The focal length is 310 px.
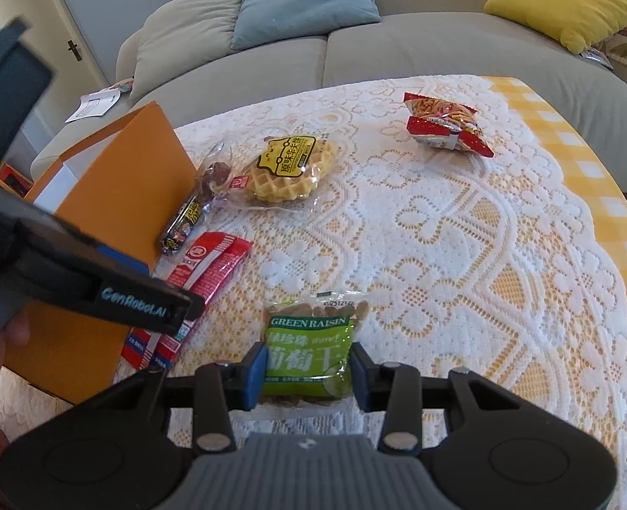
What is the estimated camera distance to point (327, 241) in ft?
0.82

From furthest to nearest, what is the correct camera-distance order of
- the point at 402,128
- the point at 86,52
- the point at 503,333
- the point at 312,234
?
1. the point at 86,52
2. the point at 402,128
3. the point at 312,234
4. the point at 503,333

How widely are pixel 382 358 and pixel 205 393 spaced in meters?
0.13

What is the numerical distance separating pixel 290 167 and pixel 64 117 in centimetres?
282.1

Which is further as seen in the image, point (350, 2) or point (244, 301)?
point (350, 2)

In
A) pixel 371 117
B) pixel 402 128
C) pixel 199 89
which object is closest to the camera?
pixel 402 128

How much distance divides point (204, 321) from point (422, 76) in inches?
19.14

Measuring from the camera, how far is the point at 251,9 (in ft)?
2.50

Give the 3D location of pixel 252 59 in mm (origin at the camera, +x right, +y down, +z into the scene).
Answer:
(-152, -504, 698)

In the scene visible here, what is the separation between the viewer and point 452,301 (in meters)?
0.19

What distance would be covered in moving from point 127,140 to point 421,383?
305 millimetres

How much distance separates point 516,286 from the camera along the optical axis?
183 mm

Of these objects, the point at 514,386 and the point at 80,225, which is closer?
the point at 514,386

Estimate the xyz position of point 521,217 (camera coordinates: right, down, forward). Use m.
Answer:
(0.166, -0.032, 0.216)

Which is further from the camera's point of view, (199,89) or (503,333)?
(199,89)

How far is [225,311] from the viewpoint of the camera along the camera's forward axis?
233 millimetres

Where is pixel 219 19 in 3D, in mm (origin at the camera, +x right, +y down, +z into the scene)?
(-302, -780, 805)

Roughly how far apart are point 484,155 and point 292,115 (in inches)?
10.49

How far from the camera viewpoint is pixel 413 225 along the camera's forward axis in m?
0.24

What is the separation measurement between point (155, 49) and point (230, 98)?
622 mm

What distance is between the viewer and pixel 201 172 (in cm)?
30.3

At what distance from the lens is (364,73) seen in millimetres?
497

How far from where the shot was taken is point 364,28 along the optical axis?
652mm
